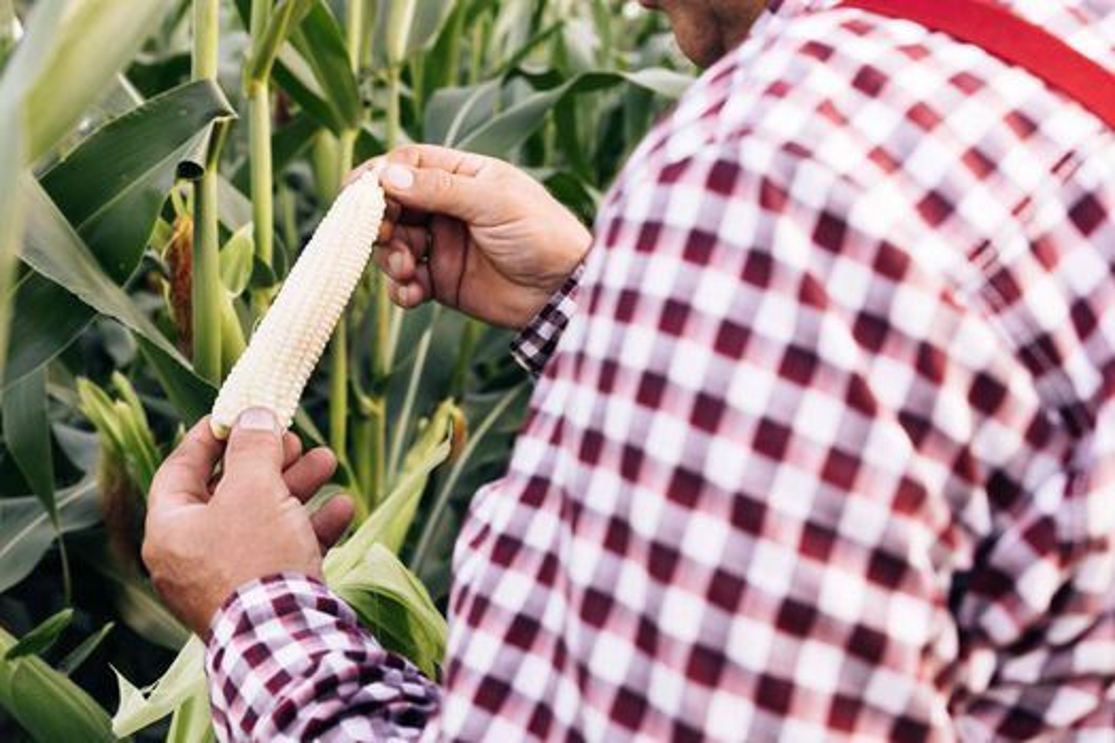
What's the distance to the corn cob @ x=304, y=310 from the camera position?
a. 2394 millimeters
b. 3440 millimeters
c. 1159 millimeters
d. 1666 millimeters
d
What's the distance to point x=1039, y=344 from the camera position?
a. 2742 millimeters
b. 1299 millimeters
b
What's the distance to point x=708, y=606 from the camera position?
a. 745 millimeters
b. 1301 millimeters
b
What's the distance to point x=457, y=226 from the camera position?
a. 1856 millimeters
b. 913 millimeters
a
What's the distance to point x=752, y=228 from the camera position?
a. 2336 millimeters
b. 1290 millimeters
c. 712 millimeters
b
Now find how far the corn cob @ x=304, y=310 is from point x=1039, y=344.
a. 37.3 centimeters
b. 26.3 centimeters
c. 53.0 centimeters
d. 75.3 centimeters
c
